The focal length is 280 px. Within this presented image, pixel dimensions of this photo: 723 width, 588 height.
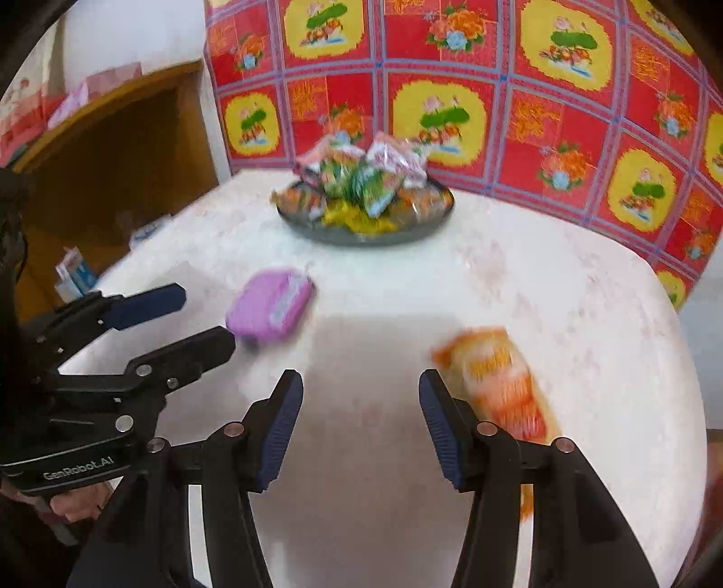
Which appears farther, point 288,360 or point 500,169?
point 500,169

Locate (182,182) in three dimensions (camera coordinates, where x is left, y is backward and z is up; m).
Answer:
(0.377, -0.446, 0.255)

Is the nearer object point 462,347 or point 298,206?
point 462,347

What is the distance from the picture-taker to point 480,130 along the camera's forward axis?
0.858ft

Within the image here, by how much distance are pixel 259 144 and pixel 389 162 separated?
267mm

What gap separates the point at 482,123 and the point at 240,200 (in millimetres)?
316

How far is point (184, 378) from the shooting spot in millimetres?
93

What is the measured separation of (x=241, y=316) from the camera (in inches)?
6.03

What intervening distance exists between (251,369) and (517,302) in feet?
0.592

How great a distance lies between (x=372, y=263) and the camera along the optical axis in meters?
0.210

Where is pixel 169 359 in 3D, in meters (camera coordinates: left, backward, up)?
(0.079, -0.091, -0.022)

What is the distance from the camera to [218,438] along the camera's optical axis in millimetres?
69

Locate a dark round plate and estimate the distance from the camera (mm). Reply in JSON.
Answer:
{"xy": [361, 239], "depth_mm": 209}

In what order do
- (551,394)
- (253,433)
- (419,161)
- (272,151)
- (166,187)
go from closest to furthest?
1. (253,433)
2. (551,394)
3. (419,161)
4. (272,151)
5. (166,187)

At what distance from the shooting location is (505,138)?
10.02 inches

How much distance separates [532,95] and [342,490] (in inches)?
15.28

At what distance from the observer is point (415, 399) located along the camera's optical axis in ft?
0.435

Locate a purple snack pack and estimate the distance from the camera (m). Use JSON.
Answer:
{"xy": [268, 310], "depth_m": 0.154}

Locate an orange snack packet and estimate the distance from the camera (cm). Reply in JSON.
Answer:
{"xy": [502, 385], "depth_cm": 11.1}

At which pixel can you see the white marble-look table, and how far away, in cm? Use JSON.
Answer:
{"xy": [564, 294], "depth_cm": 17.8}

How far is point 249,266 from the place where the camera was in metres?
0.213
